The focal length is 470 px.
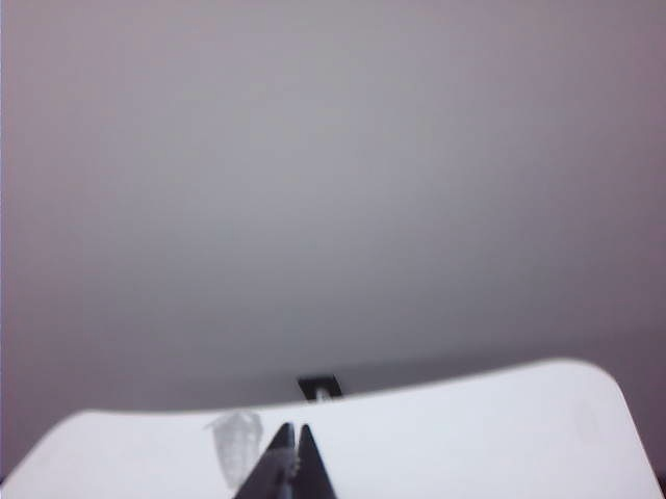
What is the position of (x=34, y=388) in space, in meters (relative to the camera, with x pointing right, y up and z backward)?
(-0.709, -0.328, -1.107)

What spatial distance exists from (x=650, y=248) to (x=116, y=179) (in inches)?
32.76

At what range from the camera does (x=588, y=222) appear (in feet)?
2.182

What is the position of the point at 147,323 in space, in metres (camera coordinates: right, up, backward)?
(-0.389, -0.154, -0.963)

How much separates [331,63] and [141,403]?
896mm

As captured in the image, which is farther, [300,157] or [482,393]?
[300,157]

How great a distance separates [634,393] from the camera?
783 millimetres

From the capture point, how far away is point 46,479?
582 millimetres

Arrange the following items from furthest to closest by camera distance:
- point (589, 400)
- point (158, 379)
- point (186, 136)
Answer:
point (158, 379) → point (186, 136) → point (589, 400)

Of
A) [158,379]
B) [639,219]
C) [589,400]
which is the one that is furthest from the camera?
[158,379]

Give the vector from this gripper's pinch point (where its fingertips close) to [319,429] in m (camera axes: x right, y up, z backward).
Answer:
(-0.011, -0.155, -0.406)

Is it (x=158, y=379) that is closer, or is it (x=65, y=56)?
(x=65, y=56)

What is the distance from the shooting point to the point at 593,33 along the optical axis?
0.563m

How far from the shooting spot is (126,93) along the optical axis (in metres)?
0.718

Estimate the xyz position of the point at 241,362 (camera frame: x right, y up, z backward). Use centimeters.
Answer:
(-19.8, -23.3, -96.7)

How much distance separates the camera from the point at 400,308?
79.9 cm

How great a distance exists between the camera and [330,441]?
0.483 m

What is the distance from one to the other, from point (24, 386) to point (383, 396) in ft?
3.277

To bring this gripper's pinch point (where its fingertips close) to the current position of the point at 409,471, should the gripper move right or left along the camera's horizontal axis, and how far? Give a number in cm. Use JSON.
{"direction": "right", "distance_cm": 7.1}

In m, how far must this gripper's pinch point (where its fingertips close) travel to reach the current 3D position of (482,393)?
0.418

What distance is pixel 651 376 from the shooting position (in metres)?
0.759

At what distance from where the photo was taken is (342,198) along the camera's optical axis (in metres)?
0.724

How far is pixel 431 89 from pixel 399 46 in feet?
0.227

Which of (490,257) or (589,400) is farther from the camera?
(490,257)

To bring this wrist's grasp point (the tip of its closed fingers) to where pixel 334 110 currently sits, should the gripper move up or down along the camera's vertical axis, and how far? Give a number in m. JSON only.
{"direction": "up", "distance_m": 0.230}

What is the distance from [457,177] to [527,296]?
0.225 meters

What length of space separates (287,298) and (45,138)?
18.97 inches
